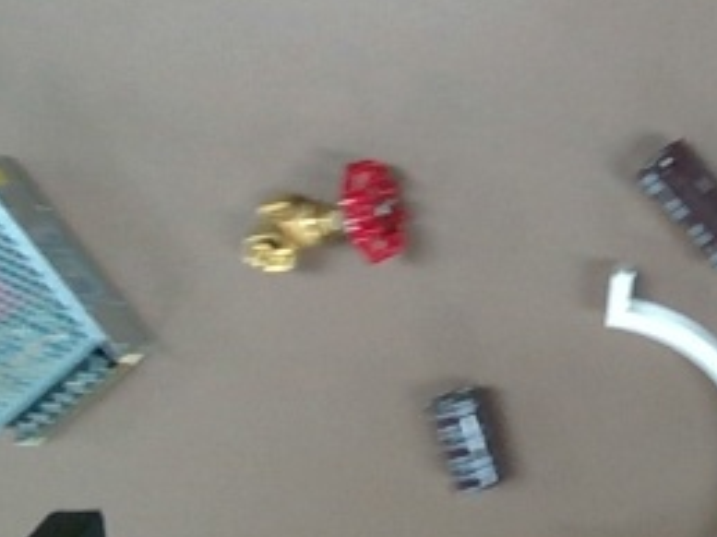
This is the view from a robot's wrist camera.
> What distance separates pixel (217, 120) from the camera? Round it.
Around 0.56 m
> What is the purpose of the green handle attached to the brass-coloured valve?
The handle on the valve is red rather than green, and it would be turned to open or close the valve.
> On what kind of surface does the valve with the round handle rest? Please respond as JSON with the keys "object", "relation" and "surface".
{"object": "valve", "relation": "on", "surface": "plain greyish-brown surface"}
> How much distance separates the camera from pixel (294, 328)? Round it.
Around 0.57 m
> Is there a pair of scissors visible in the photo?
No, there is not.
> Estimate the distance from the camera to the capacitor @ (696, 203). Round it.
Around 0.48 m
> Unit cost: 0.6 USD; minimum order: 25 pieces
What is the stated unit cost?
0.6 USD
> Depth estimate for pixel (499, 452), please. Round it.
Around 0.56 m
